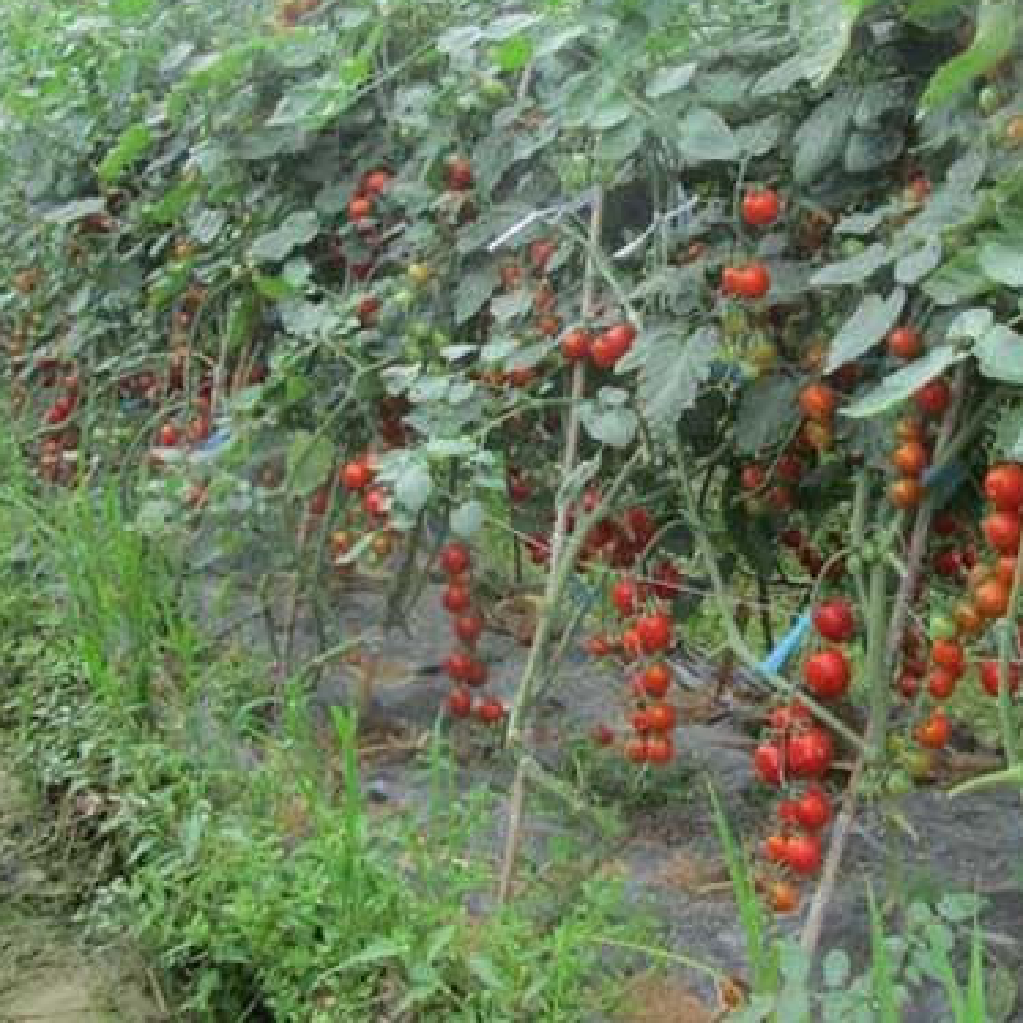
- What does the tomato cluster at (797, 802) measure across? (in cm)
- roughly 5.4 cm
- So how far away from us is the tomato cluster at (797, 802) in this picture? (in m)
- 1.683 m from the camera.
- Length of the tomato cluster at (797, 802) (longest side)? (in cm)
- 14.7 cm or so.
